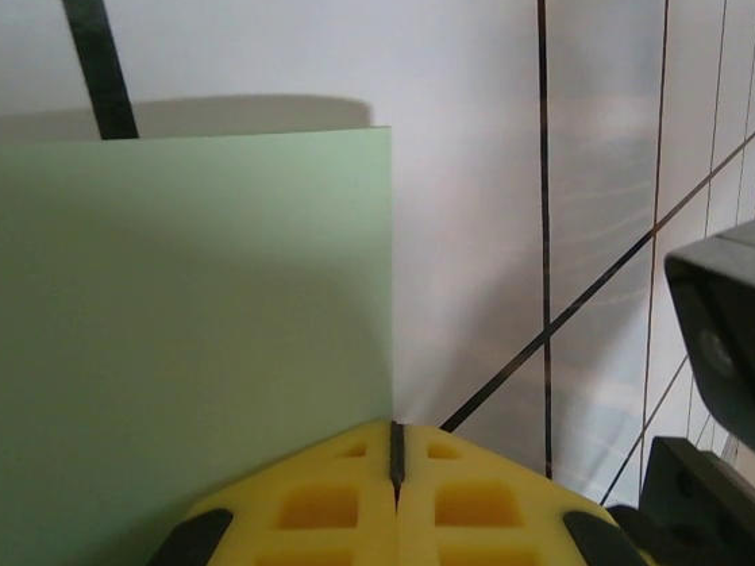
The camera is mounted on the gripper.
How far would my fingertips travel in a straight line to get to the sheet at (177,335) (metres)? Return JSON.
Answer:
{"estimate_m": 0.047}
